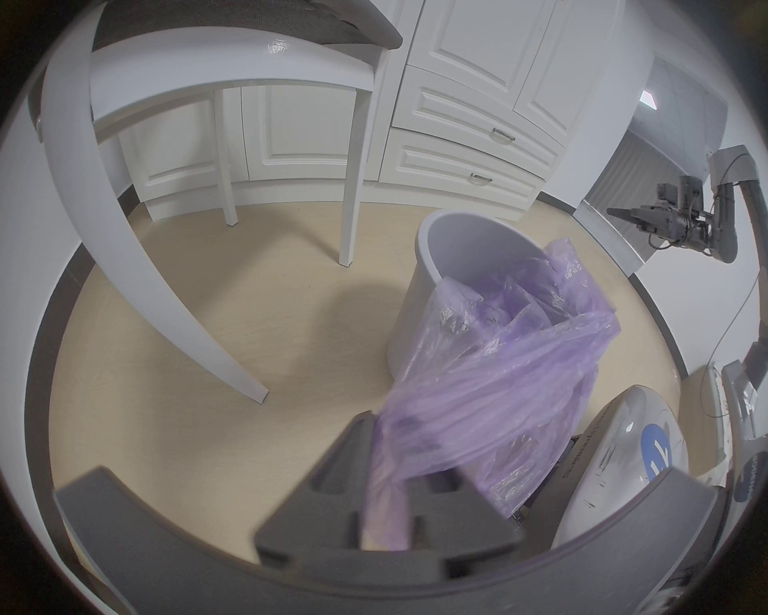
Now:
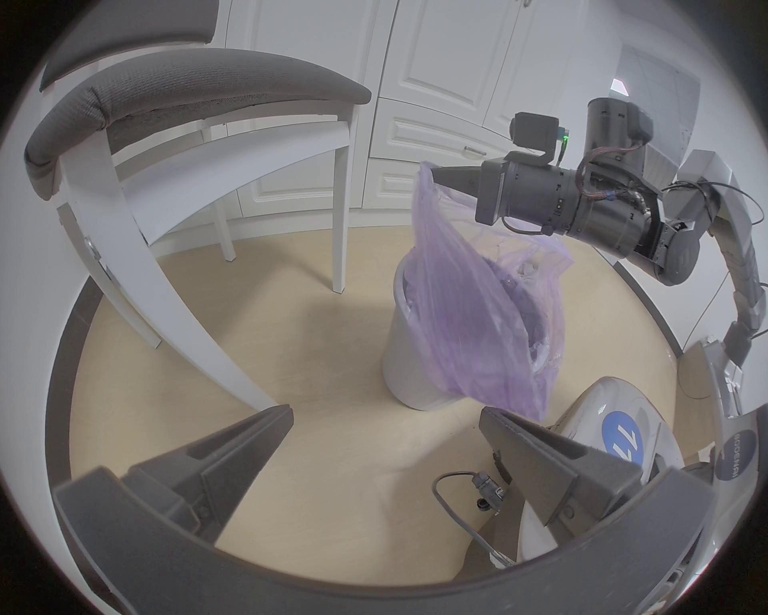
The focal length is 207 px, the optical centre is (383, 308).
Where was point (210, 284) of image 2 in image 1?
[207, 247]
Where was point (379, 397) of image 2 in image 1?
[380, 386]
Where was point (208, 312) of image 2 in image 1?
[200, 276]
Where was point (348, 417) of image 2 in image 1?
[342, 406]
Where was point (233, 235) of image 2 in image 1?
[237, 200]
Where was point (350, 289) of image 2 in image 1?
[358, 263]
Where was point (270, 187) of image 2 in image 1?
[281, 150]
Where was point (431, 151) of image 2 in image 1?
[458, 127]
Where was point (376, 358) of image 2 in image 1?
[380, 341]
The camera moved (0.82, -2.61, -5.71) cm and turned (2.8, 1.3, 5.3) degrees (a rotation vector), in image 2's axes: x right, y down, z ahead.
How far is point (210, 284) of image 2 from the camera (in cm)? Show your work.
Same point in image 1: (207, 247)
Lens distortion: too large to triangulate
Depth by eye ≈ 47.8 cm
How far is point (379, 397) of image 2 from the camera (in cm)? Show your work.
Same point in image 1: (380, 386)
Lens distortion: small
With the camera's turn undone = (380, 386) rotated by (-2.8, -1.3, -5.3) degrees = (383, 398)
Parallax in x = 383 − 379 = 4 px, too small to triangulate
Depth by eye ≈ 38.8 cm
